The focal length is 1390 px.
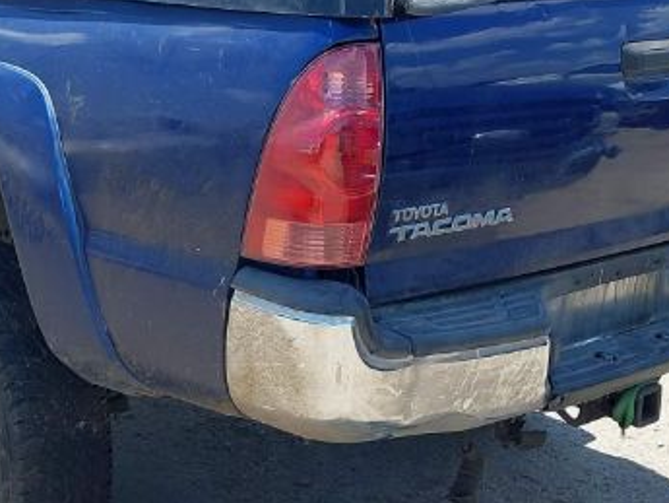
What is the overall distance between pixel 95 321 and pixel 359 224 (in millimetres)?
692

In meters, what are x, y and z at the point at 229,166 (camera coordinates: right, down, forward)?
(-0.20, -0.16, 2.67)

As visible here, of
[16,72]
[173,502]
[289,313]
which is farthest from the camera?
[173,502]

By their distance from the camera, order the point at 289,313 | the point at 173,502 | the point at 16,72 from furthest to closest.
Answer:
1. the point at 173,502
2. the point at 16,72
3. the point at 289,313

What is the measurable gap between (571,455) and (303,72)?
7.89 ft

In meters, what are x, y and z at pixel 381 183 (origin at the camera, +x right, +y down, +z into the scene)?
(0.09, -0.13, 2.61)

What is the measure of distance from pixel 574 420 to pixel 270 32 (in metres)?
1.32

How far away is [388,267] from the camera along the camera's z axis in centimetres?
273

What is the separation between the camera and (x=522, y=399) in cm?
290

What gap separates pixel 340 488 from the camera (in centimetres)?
427

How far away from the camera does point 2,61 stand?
3.15m

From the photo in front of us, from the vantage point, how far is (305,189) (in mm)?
2586

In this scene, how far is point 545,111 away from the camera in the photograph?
287 cm

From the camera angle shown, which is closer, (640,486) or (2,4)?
(2,4)

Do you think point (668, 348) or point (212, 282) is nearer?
point (212, 282)

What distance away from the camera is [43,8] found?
10.3ft

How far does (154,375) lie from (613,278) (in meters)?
1.06

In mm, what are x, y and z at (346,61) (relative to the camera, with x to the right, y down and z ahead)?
(21, -350, 2571)

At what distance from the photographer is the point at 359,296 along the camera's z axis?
2649 mm

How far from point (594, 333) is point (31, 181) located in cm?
129

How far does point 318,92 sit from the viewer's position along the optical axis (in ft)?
8.40

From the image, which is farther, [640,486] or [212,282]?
[640,486]

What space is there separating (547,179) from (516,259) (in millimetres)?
180
